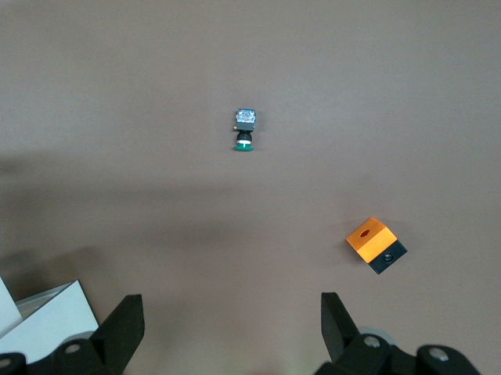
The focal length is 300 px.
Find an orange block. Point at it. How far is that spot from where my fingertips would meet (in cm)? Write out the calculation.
Where the fingertips would meet: pixel (232, 298), depth: about 16.4 cm
Orange block: pixel (373, 237), depth: about 55.6 cm
Ahead = object depth - fingertip depth = 55.6 - 16.4 = 39.2 cm
Right of the fingertips: about 23.3 cm
Down from the fingertips: about 3.1 cm
Distance = sqrt(ahead^2 + right^2 + down^2) = sqrt(39.2^2 + 23.3^2 + 3.1^2) = 45.7 cm
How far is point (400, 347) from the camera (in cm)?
67.3
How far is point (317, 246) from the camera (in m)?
0.640
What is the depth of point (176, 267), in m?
0.657
